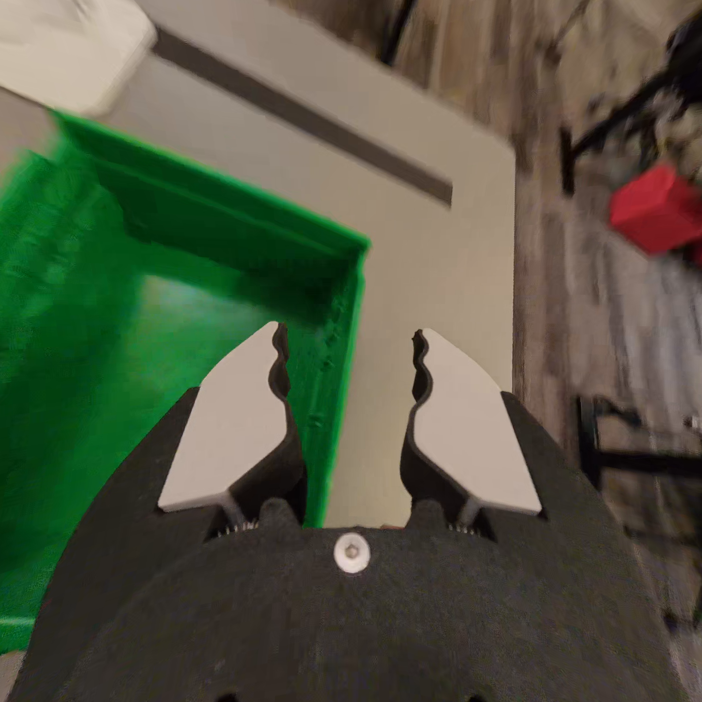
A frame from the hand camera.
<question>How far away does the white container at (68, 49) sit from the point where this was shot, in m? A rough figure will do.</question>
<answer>0.29 m</answer>
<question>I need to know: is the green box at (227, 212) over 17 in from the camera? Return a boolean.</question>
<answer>false</answer>
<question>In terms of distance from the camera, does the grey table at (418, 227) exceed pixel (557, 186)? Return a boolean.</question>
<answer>false</answer>
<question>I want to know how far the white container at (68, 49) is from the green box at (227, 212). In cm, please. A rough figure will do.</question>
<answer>26 cm</answer>
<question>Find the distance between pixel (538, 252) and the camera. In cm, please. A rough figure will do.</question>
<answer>158 cm</answer>
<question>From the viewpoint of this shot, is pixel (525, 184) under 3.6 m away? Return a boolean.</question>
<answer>true</answer>
